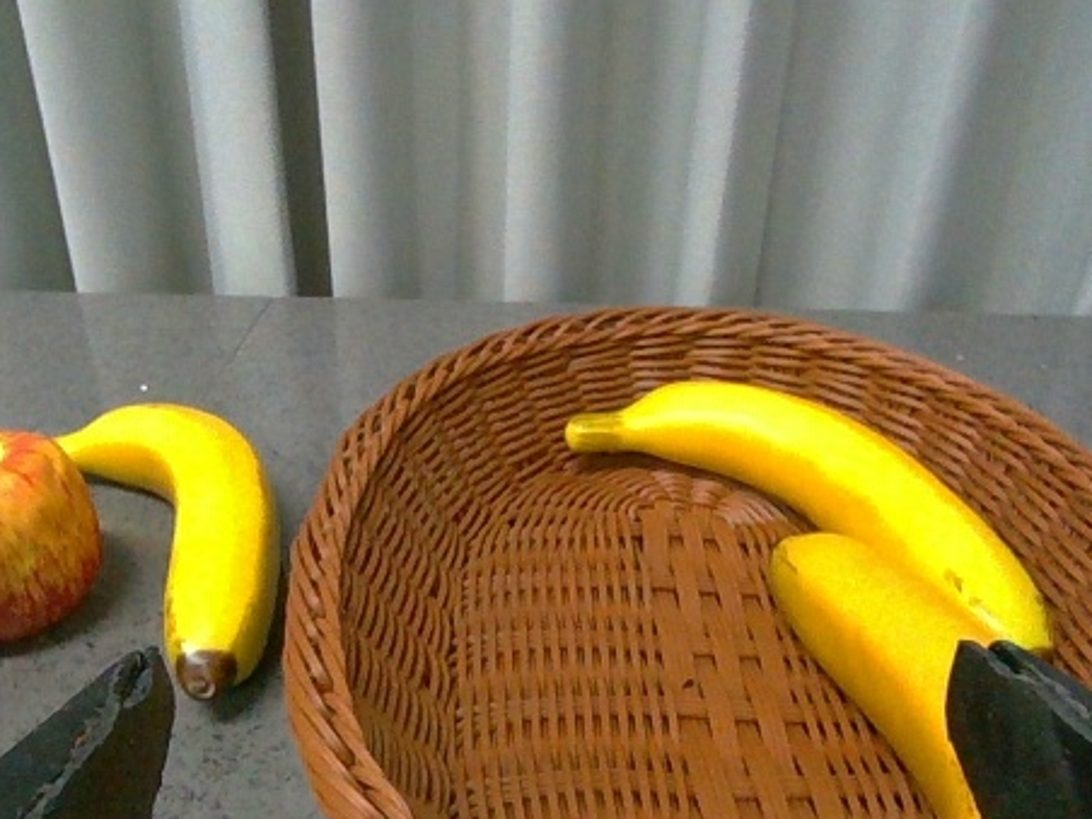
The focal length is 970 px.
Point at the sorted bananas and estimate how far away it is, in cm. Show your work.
Location: (815, 469)
Endpoints: (638, 401), (1023, 568)
Span in pixels = sqrt((1023 - 638)^2 + (568 - 401)^2) = 420 px
Actual span ≈ 15.6 cm
Depth = focal length * actual span / span in pixels = 970 * 15.6 / 420 = 36.0 cm
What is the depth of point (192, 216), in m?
0.660
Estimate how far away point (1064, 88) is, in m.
0.567
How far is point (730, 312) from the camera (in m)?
0.421
